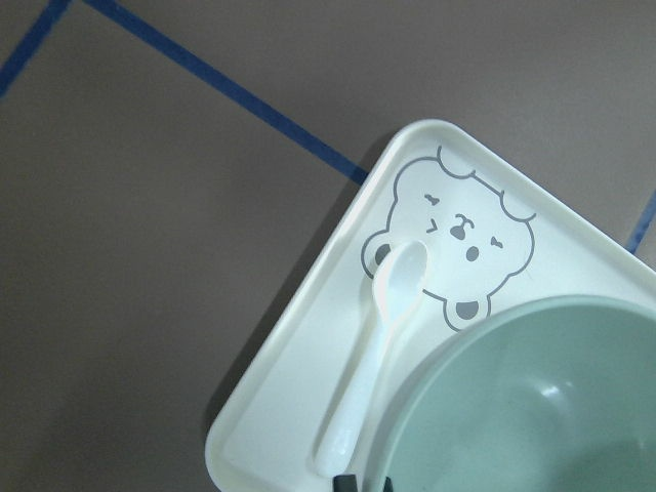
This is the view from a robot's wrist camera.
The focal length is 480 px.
<question>So how far is the spot at column 646, row 35 from the spot at column 28, row 85? [cm]</question>
<answer>roughly 41.1 cm</answer>
<question>Give me the depth of the spot at column 565, row 120. [cm]</question>
<answer>roughly 33.2 cm</answer>
<question>Need depth of the spot at column 646, row 35 from the camera. [cm]</question>
<answer>roughly 34.4 cm</answer>
<question>the depth at the spot at column 490, row 48? [cm]</question>
<answer>roughly 31.9 cm</answer>
<question>I want to know how far the spot at column 557, row 425 is from the camera. [cm]</question>
<answer>roughly 19.4 cm</answer>
